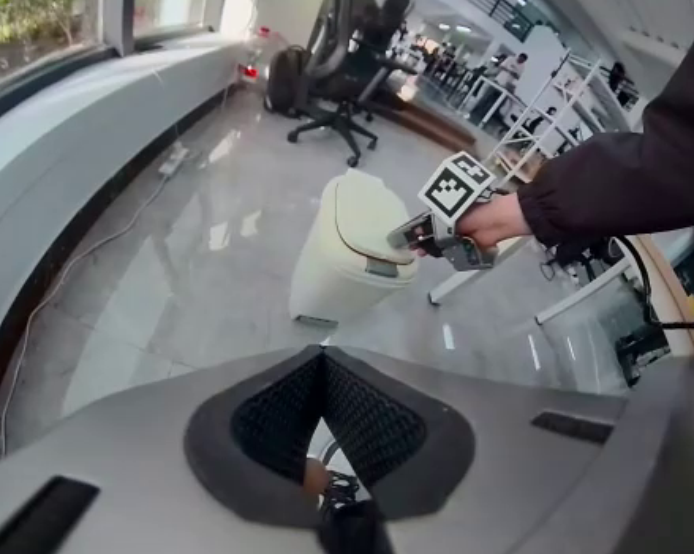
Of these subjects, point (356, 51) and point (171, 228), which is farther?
point (356, 51)

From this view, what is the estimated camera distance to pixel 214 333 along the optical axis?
61.0 cm

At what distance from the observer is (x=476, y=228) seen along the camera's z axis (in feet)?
1.076

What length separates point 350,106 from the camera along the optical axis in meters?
1.196

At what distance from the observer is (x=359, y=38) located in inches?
42.15

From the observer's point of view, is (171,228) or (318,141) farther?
(318,141)

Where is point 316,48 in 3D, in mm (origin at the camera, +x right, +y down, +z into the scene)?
(-125, -1165, 872)

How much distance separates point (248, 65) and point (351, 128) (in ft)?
2.630

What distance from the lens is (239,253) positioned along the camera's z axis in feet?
2.463

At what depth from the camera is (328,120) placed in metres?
1.219

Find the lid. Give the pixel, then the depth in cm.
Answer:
(364, 217), 48.3 cm

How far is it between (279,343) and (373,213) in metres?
0.454

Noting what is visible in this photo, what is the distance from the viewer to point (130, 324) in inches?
20.03

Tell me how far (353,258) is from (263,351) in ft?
1.351

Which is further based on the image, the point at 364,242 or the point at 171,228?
the point at 171,228

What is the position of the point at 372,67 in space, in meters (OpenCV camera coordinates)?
(0.160, -1.045, 0.922)

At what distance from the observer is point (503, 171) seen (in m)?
2.806

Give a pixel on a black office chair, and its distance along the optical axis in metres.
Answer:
[348, 68], 0.907 metres

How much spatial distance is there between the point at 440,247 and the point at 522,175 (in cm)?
350.5
